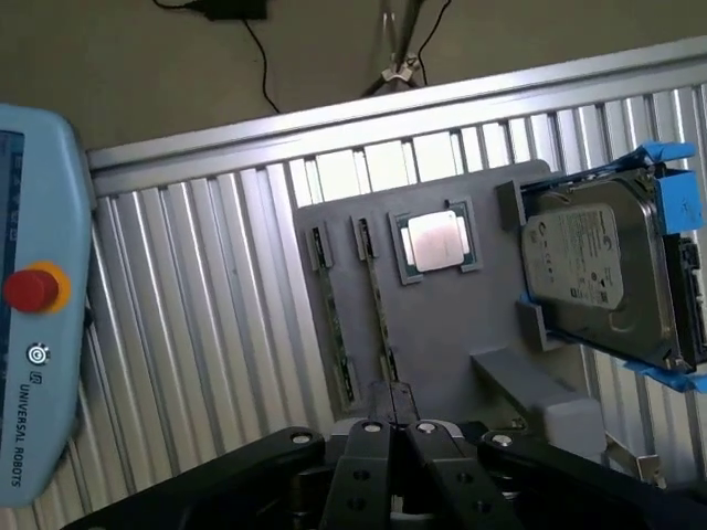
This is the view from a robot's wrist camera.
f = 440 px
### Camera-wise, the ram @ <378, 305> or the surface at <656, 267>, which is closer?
The surface at <656, 267> is closer to the camera.

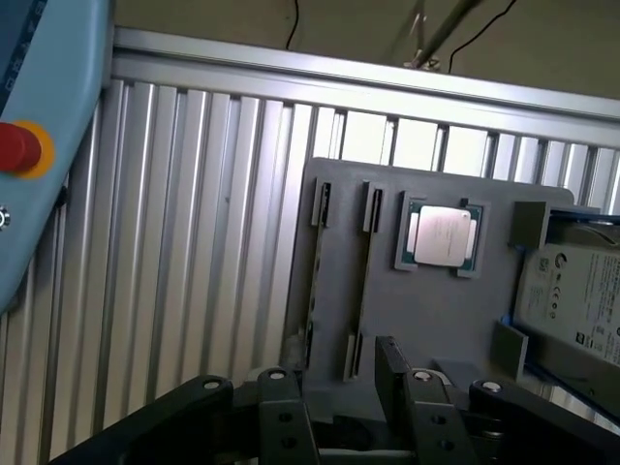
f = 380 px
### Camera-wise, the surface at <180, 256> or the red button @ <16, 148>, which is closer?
The red button @ <16, 148> is closer to the camera.

